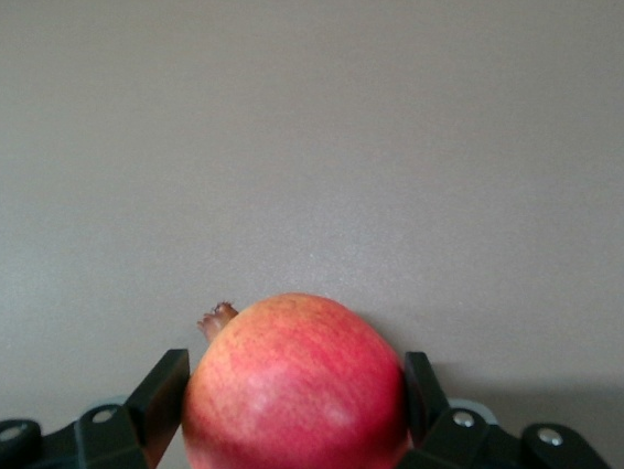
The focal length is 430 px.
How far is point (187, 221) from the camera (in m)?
0.224
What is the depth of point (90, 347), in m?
0.217
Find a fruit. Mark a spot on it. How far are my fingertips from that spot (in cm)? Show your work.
Where the fingertips would meet: pixel (299, 366), depth ≈ 16.4 cm
Fruit: pixel (294, 392), depth ≈ 11.9 cm
Ahead = object depth − fingertip depth = 11.9 − 16.4 = -4.5 cm
Right of the fingertips ≈ 0.1 cm
Down from the fingertips ≈ -0.9 cm
Distance = √(ahead² + right² + down²) = √((-4.5)² + 0.1² + (-0.9)²) = 4.6 cm
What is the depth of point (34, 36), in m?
0.290
